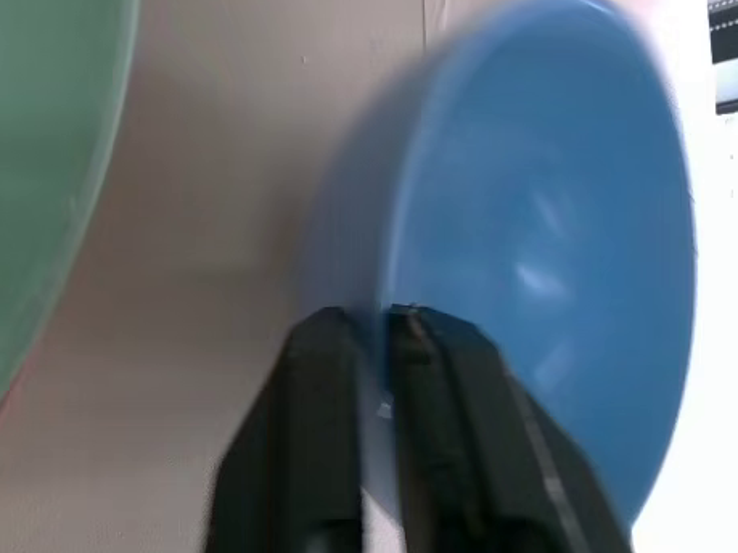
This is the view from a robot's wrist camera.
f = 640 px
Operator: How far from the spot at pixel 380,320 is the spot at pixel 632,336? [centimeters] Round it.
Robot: 12 centimeters
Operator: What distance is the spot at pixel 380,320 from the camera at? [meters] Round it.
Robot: 0.09 meters.
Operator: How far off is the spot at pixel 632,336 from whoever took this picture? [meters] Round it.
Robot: The depth is 0.19 meters.
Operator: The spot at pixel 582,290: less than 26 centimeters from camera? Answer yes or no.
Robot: Yes.
